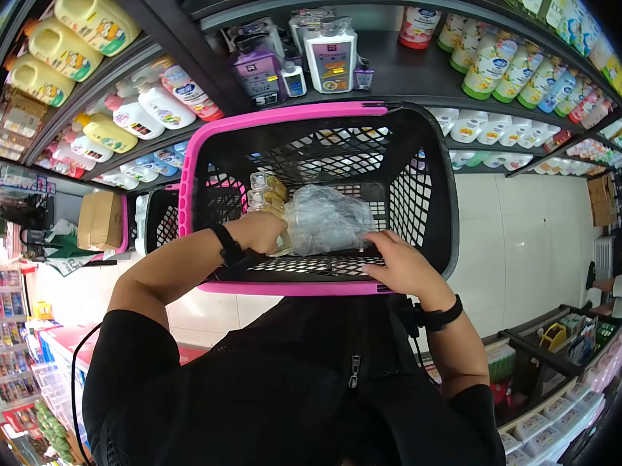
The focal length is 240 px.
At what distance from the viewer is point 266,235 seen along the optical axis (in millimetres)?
440

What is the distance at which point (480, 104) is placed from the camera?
0.478 m

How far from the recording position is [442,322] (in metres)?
0.315

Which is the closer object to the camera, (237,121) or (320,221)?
(237,121)

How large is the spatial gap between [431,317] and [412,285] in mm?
64

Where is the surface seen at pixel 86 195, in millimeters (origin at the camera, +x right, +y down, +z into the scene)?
(-1177, -196, 834)

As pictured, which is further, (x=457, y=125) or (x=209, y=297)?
(x=209, y=297)

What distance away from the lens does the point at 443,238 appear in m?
0.422

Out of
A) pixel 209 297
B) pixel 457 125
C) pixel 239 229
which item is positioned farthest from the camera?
pixel 209 297

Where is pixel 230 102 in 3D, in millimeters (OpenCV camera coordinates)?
(-188, -313, 489)

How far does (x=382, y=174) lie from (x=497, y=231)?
3.636 feet

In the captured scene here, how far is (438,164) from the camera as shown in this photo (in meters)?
0.422

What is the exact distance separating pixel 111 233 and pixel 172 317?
74.6cm

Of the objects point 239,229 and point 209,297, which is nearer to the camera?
point 239,229

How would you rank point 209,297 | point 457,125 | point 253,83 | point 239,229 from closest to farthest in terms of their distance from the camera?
1. point 239,229
2. point 253,83
3. point 457,125
4. point 209,297

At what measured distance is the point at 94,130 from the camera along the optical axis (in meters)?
0.429

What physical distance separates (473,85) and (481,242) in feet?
3.820

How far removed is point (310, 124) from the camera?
0.499 meters

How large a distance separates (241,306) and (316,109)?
1.226 m

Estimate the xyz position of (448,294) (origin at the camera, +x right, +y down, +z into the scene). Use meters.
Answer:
(0.219, 0.098, 0.325)

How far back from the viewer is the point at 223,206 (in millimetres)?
655

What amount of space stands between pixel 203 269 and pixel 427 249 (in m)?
0.457

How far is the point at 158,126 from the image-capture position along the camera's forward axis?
0.528m
